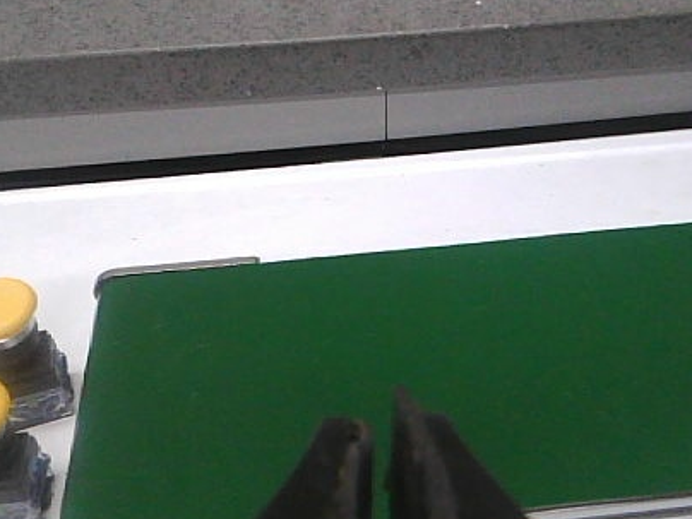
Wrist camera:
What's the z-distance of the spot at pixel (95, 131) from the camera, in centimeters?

56.4 centimeters.

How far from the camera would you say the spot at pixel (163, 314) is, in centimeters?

39.8 centimeters.

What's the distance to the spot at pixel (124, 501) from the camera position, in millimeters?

328 millimeters.

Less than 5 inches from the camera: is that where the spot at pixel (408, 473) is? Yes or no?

Yes.

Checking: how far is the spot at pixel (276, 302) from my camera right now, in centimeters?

40.0 centimeters.

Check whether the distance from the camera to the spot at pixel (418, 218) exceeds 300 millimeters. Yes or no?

Yes.

